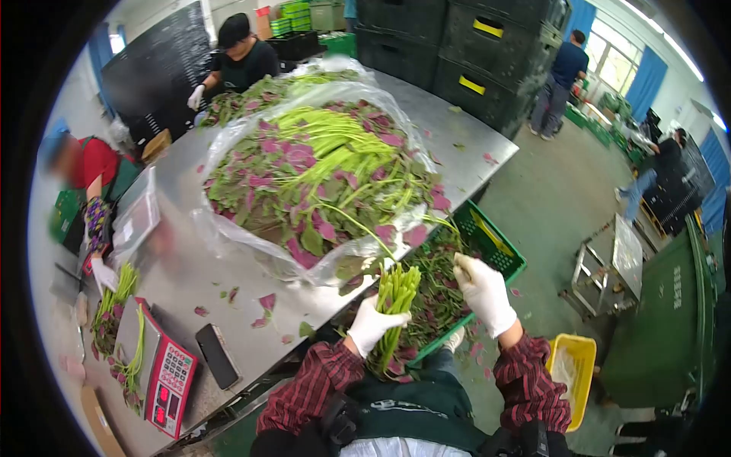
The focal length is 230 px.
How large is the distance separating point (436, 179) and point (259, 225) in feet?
1.681

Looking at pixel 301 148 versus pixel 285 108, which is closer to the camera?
pixel 301 148

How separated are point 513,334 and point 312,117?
28.62 inches

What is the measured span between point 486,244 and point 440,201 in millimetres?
514

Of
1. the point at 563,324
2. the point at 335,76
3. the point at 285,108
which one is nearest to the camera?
the point at 285,108

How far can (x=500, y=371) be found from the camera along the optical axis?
0.303 meters

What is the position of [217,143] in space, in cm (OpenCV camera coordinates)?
(-49.5, -28.6, 50.9)

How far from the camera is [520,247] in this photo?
5.288ft

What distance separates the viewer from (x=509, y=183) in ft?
6.380

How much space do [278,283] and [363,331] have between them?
27.4 centimetres

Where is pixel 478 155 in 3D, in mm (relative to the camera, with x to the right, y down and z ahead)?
(346, -319, 785)

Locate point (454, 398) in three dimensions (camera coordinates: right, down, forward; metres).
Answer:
(0.180, 0.416, 0.493)

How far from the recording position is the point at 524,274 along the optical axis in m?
1.495

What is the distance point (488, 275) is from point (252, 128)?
709mm

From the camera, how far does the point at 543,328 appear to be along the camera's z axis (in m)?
1.266

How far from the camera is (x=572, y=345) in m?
0.973

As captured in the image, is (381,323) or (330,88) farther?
(330,88)

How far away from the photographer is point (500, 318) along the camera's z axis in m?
0.306

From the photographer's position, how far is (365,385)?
45.2 centimetres

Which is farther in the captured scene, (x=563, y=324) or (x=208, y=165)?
(x=563, y=324)

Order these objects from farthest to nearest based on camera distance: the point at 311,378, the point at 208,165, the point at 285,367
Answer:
the point at 208,165 > the point at 285,367 > the point at 311,378

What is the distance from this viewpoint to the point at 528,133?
2321 mm

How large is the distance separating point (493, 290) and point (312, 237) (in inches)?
14.13
